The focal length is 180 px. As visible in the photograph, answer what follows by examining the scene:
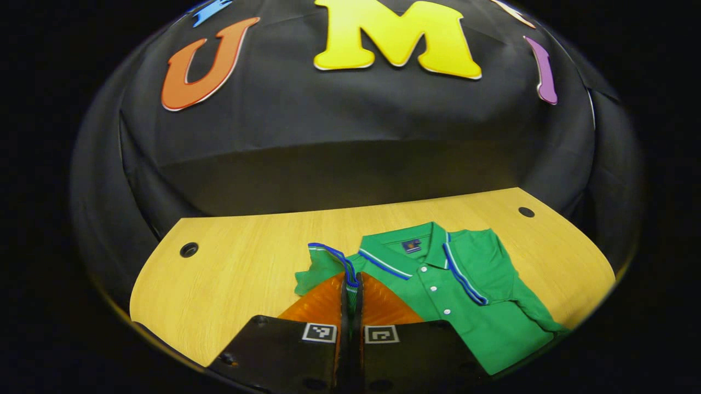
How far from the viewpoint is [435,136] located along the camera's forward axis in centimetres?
26.7

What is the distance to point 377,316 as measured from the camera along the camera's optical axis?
0.256ft

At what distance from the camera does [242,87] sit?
19.0 centimetres

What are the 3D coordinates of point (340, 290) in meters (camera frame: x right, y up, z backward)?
(-0.007, -0.074, -0.111)

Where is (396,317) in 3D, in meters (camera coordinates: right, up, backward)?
(0.027, -0.076, -0.076)

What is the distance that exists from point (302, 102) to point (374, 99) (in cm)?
11.3

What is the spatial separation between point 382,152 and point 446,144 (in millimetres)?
132

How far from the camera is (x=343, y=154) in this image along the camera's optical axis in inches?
10.74

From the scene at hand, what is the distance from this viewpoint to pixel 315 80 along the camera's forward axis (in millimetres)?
207

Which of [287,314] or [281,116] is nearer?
[287,314]

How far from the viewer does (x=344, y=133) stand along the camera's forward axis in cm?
25.5

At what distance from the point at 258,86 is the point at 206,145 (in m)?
0.152

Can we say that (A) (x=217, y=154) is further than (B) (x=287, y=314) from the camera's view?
Yes

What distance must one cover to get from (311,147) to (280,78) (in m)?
0.148

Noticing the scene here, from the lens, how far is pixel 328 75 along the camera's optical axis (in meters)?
0.204

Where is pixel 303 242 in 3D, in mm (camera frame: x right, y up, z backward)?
(-77, -81, -281)

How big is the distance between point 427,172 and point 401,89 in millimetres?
180

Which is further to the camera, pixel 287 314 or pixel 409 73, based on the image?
pixel 409 73

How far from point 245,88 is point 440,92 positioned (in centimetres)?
33.1

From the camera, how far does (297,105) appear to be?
0.225 metres

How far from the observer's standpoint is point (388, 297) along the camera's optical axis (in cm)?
9.9
